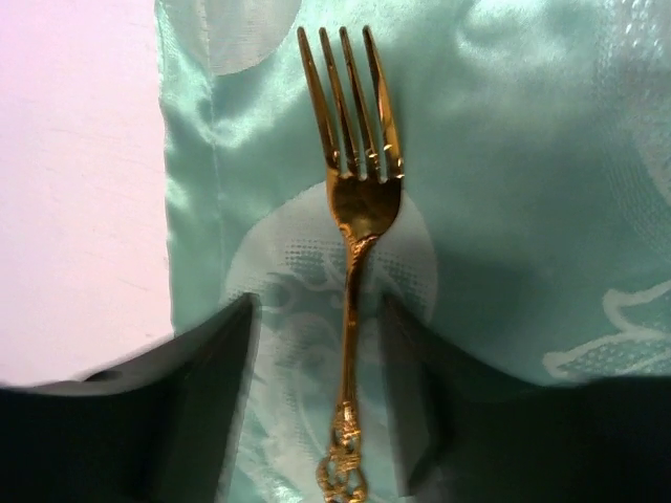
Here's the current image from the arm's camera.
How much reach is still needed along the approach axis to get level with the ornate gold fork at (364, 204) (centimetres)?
Roughly 1.6 centimetres ahead of the tips.
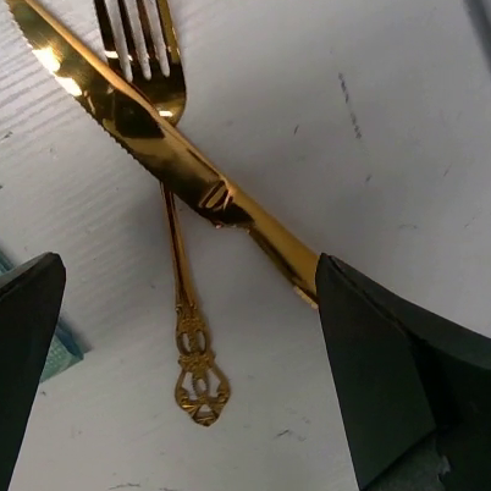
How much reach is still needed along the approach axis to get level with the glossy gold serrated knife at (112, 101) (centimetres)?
Roughly 6.4 centimetres ahead of the tips.
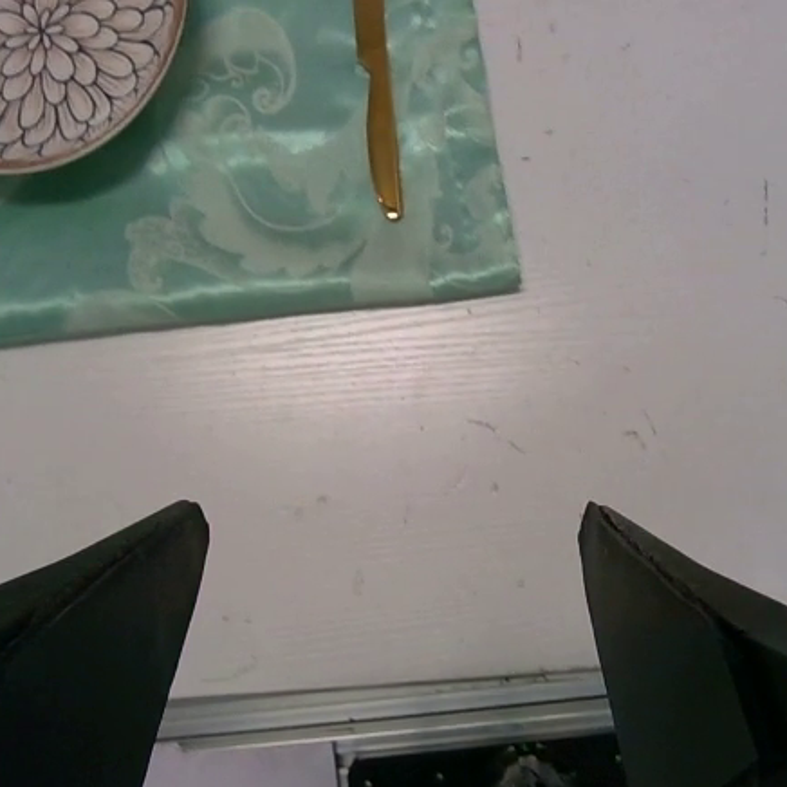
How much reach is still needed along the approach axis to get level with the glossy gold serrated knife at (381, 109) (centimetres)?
Roughly 34.1 centimetres ahead of the tips.
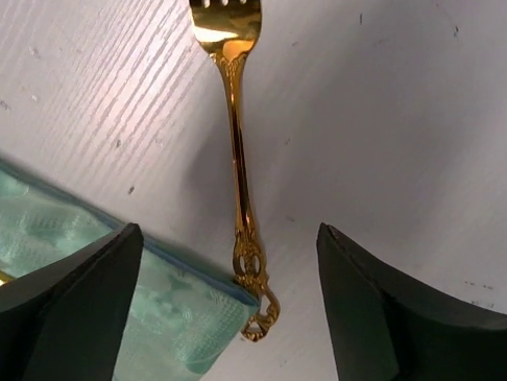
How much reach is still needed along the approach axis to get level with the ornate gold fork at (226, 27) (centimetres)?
Roughly 6.5 centimetres ahead of the tips.
